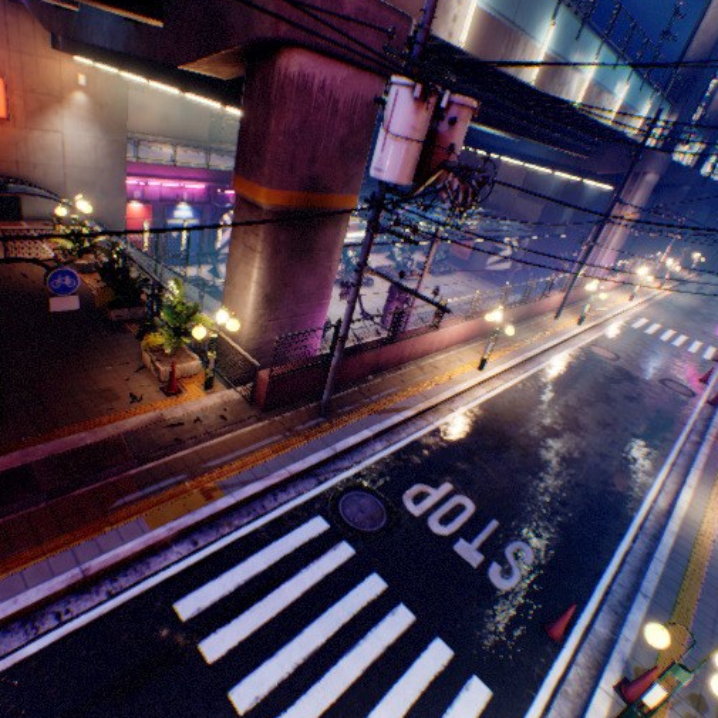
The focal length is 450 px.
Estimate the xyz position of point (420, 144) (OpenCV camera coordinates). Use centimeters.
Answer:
(104, -372, 782)

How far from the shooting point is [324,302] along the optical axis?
13539 mm

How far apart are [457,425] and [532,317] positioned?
40.0ft

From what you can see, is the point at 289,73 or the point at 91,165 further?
the point at 91,165

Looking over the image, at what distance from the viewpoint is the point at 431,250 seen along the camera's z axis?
17.4 m

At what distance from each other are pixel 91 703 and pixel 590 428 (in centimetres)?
1487

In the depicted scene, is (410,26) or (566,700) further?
(410,26)

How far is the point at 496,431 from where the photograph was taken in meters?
13.9

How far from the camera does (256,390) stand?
1127 cm

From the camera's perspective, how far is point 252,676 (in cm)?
658

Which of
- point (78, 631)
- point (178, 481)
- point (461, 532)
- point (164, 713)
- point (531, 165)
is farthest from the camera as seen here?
point (531, 165)

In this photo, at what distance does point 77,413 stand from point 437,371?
10.8m

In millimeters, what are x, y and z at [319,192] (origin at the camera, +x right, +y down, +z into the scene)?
(-1012, -4141, 11150)

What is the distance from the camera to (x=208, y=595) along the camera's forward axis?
7384mm

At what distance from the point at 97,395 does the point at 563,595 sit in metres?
10.7

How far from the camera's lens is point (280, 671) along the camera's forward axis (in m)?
6.73

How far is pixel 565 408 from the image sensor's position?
53.4 feet

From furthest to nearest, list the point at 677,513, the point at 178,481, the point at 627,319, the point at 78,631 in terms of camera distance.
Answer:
the point at 627,319, the point at 677,513, the point at 178,481, the point at 78,631

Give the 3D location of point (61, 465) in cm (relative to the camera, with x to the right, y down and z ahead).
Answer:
(-556, 198, 827)

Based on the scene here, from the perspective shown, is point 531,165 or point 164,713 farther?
point 531,165

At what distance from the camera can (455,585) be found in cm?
884

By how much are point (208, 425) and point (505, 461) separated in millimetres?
7898

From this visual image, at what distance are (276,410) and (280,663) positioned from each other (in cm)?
582
